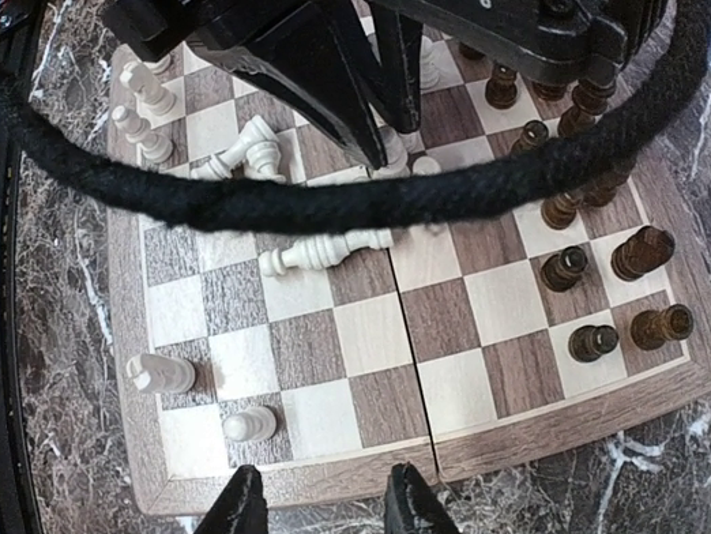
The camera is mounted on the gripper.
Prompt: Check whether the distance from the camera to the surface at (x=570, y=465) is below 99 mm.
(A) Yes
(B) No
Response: B

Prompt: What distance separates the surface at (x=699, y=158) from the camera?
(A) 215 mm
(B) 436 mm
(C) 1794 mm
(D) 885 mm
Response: A

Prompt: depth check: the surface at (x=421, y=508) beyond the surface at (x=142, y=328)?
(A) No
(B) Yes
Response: A

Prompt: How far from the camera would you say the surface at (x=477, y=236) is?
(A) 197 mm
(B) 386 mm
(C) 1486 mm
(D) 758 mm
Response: A

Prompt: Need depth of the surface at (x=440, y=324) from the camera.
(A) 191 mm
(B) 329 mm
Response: A

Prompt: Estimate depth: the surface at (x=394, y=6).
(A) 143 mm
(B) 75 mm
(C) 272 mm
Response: B

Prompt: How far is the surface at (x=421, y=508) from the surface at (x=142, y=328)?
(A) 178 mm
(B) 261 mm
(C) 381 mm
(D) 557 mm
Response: A

